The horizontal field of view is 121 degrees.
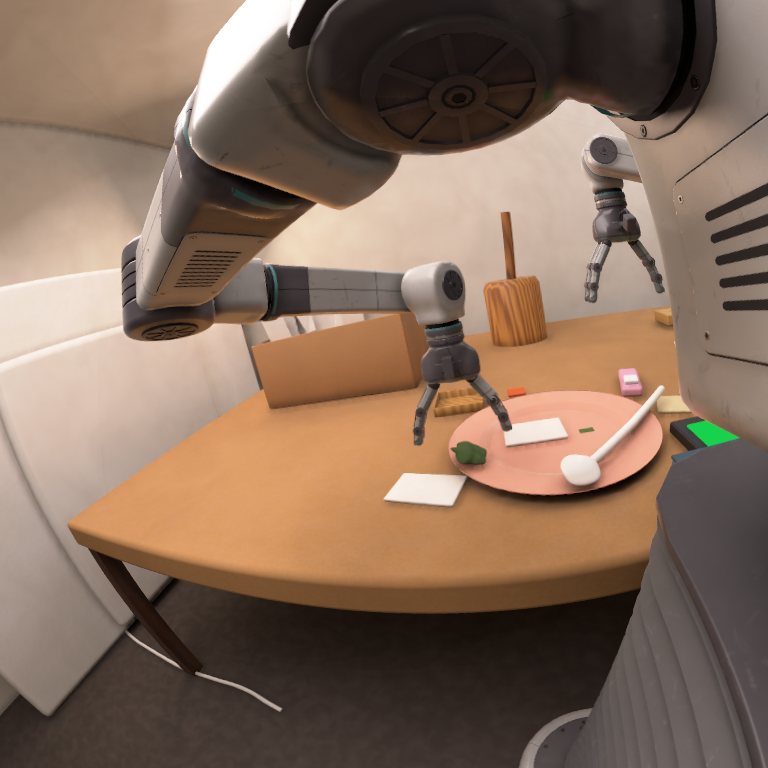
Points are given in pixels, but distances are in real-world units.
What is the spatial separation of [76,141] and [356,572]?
8.515 feet

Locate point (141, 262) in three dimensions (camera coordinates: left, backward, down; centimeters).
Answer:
(20.2, -24.5, -10.1)

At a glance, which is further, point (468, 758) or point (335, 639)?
point (335, 639)

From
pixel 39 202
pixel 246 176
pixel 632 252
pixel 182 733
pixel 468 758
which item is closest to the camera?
pixel 246 176

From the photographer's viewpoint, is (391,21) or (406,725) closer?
(391,21)

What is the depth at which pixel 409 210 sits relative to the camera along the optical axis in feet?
6.761

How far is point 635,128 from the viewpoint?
10.6 centimetres

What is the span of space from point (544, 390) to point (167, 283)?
930mm

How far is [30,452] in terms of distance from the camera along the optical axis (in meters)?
0.861

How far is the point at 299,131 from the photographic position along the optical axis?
4.18 inches

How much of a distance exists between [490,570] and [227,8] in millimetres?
2168

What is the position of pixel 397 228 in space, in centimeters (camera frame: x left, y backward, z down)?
(-8.4, -211.3, -96.3)

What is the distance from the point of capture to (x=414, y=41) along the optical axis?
0.211 feet

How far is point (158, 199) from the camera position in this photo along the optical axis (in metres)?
0.189

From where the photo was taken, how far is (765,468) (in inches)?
6.64

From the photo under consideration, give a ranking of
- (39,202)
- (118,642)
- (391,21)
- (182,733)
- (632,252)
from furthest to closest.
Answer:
(632,252) → (39,202) → (118,642) → (182,733) → (391,21)

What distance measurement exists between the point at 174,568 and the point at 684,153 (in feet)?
2.743

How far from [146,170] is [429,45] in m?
2.814

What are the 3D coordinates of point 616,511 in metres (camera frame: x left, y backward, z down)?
(-0.333, -0.425, 0.183)

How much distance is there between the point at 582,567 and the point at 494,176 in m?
2.152

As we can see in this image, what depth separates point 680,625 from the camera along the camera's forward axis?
13.8 centimetres

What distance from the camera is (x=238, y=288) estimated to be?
1.200ft

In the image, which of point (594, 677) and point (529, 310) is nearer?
point (594, 677)
